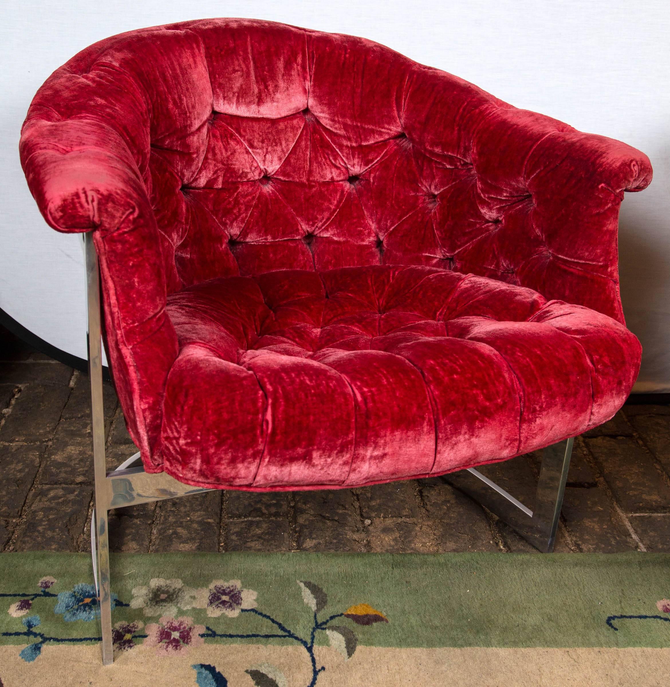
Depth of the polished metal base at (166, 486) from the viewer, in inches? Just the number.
48.0
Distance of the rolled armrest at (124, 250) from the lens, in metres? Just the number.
1.128
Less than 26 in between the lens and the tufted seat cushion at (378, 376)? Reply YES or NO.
NO.
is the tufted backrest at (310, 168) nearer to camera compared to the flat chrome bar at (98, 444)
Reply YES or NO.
NO.
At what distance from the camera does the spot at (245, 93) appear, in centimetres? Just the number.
155.4
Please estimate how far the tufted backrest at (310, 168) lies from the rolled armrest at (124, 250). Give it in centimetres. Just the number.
55.5
